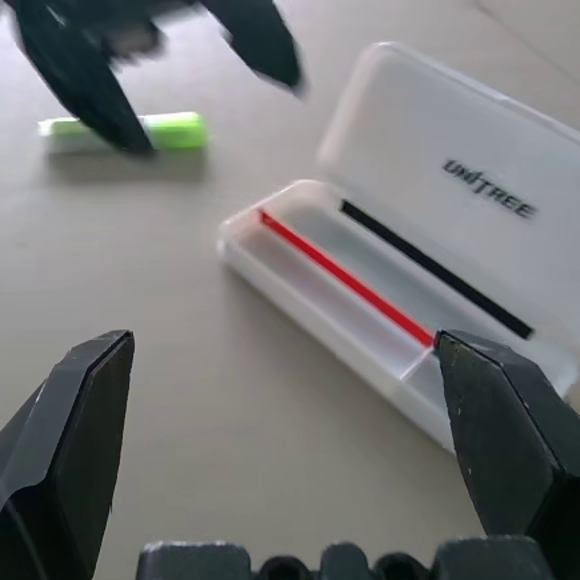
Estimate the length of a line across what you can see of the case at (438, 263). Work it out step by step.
Real size ≈ 15.7 cm
Opposite edges: (352, 369), (556, 121)
Size in pixels = √((556 − 352)² + (369 − 121)²) = 321 px
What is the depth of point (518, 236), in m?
0.275
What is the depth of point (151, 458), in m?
0.230
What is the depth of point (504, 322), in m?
0.290
